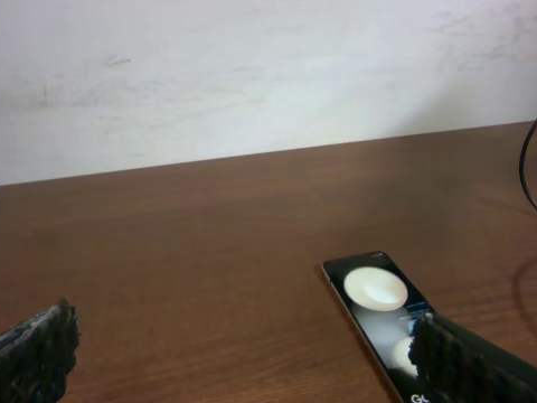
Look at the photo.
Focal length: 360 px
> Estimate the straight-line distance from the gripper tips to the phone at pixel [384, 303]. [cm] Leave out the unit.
26
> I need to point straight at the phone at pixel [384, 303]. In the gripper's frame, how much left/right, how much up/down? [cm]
12 right, 15 down
